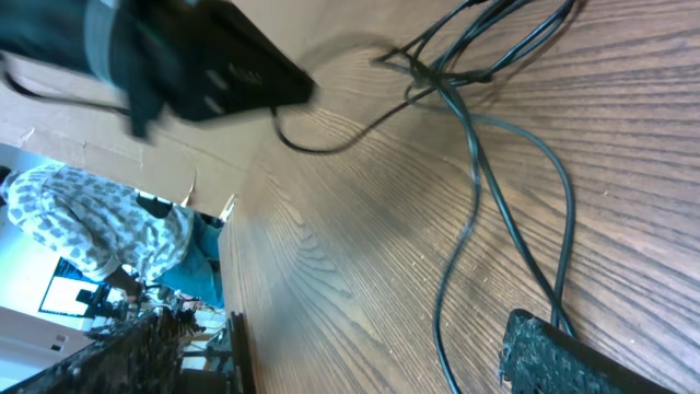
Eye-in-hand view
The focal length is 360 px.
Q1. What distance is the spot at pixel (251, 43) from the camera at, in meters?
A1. 0.210 metres.

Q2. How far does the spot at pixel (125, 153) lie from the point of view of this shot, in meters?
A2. 0.823 metres.

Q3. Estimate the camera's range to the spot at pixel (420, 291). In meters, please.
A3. 0.284 metres.

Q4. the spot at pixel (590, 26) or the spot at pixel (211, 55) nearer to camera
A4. The spot at pixel (211, 55).

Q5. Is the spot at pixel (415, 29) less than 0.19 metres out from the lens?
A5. No.

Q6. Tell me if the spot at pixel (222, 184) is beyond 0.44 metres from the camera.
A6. Yes.

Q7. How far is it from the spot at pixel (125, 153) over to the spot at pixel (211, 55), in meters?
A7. 0.772 metres.

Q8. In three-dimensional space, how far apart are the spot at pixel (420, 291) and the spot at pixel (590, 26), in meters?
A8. 0.225 metres.

